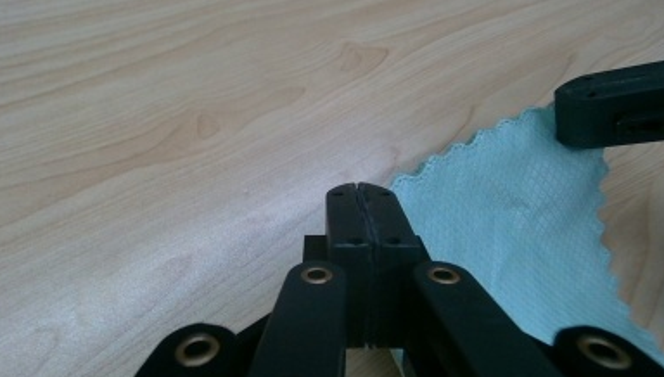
With the spot at pixel [158, 313] set to zero depth, the spot at pixel [377, 170] sits at 0.053m.
Of the two, the spot at pixel [621, 35] and the spot at pixel [23, 142], the farther is the spot at pixel [621, 35].
Looking at the spot at pixel [445, 253] and the spot at pixel [338, 80], the camera sits closer to the spot at pixel [445, 253].
From where the picture was taken, the spot at pixel [108, 49] is about 0.199m away.
The segment joining the spot at pixel [338, 80] and the spot at pixel [445, 253] has a length of 0.116m.
